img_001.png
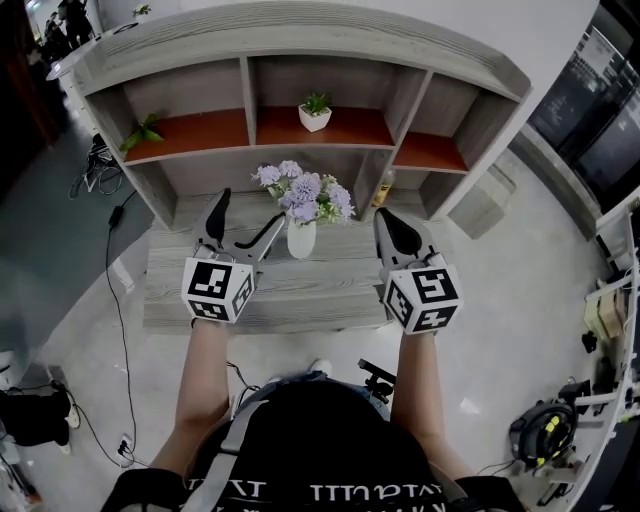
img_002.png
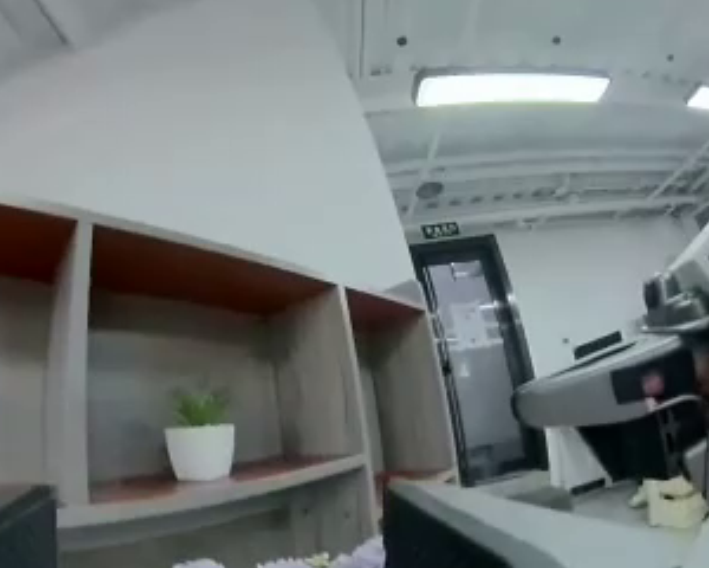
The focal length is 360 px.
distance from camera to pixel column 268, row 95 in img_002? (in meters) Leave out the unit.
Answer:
0.977
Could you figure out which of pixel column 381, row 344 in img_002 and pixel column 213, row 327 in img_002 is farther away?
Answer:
pixel column 381, row 344 in img_002
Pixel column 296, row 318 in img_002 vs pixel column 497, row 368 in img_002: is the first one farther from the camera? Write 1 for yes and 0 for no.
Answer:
0
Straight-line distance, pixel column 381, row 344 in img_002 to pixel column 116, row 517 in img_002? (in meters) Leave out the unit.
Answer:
0.566
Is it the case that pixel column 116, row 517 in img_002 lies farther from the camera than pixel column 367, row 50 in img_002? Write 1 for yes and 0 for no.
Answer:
0
